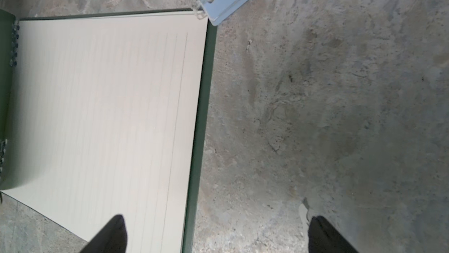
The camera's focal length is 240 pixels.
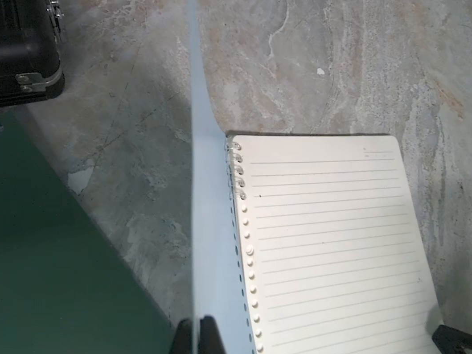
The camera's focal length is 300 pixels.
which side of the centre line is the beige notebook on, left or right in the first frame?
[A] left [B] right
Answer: A
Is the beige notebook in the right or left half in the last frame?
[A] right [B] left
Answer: A
